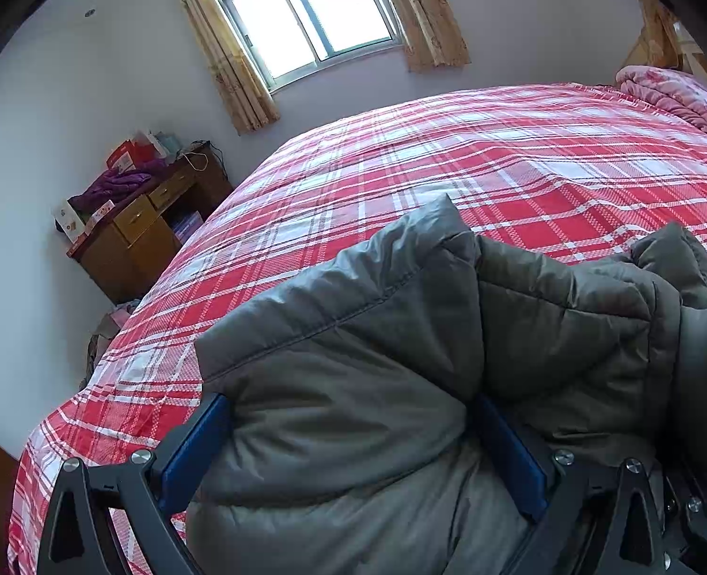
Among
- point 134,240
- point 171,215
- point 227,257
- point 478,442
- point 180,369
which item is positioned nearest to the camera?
point 478,442

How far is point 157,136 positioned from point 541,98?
2.28m

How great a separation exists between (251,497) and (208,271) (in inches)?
11.87

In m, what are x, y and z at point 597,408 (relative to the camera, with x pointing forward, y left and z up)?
(0.078, -0.096, -0.044)

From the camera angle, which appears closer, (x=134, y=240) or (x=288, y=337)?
(x=288, y=337)

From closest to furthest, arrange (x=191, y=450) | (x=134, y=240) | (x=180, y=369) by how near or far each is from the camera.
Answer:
1. (x=191, y=450)
2. (x=180, y=369)
3. (x=134, y=240)

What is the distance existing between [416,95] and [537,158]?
1576 mm

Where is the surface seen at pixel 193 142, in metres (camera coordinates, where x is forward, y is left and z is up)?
(1.680, 1.110, 1.044)

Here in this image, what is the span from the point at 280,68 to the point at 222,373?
6.654 ft

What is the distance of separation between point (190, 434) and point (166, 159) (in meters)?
2.04

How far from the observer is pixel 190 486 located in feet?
0.21

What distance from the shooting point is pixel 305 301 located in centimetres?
10.4

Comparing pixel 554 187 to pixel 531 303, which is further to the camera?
pixel 554 187

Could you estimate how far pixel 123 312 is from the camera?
1.20 metres

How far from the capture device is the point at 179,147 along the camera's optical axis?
5.544 feet

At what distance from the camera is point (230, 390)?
0.10m

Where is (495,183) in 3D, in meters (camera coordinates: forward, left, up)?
(0.251, -0.137, 0.103)

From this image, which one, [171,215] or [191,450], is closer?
[191,450]

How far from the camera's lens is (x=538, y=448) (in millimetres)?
63

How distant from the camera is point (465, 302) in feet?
0.31

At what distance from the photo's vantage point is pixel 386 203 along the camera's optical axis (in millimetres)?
288

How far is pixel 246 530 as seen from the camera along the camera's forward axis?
0.07 m

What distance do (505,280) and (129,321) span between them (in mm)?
451
